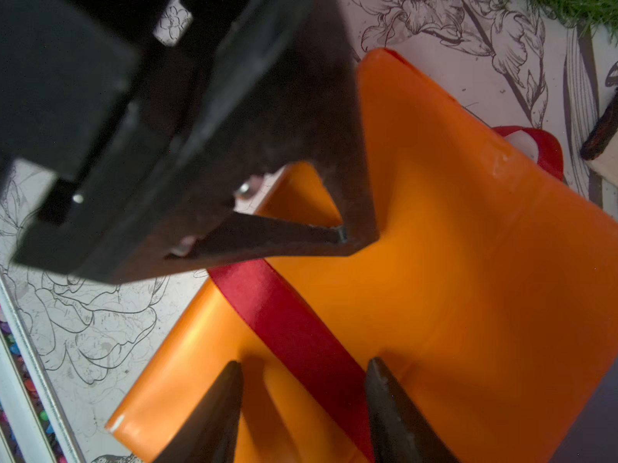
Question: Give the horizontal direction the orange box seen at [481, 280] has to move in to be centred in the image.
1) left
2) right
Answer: 1

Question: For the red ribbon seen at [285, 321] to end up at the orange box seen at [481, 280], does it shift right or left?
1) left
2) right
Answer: 2

